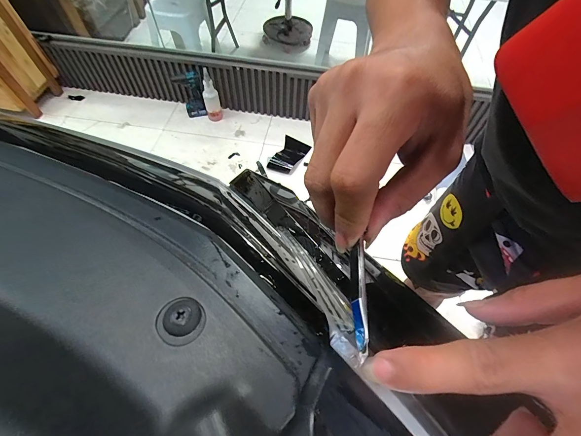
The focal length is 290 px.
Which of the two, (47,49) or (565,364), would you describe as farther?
(47,49)

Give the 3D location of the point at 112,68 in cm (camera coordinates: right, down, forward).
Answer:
(-107.5, -90.5, 176.1)

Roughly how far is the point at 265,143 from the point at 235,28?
96.7cm

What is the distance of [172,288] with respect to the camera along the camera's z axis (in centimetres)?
14.7

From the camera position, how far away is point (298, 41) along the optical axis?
6.890 ft

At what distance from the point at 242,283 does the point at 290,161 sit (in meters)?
1.501

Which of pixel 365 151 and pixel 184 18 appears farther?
pixel 184 18

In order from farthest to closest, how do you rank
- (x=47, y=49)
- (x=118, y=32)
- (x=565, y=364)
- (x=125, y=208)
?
(x=118, y=32), (x=47, y=49), (x=125, y=208), (x=565, y=364)

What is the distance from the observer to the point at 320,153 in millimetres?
145

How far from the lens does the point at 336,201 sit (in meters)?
0.147

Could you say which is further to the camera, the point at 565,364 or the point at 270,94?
the point at 270,94

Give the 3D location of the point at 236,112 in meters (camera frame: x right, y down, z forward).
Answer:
(-0.316, -0.619, 1.705)

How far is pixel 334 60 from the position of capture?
6.502ft

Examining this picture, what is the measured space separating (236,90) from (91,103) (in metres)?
0.889

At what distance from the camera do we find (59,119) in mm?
1692

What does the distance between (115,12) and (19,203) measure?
102.22 inches

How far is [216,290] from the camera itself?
150 millimetres

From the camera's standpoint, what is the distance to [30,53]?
1528 mm

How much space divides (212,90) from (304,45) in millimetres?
920

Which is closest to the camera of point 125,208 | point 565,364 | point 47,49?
point 565,364

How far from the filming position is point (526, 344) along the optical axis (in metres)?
0.120

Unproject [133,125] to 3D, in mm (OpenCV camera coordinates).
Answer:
(-915, -538, 1697)

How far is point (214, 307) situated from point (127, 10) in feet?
9.046
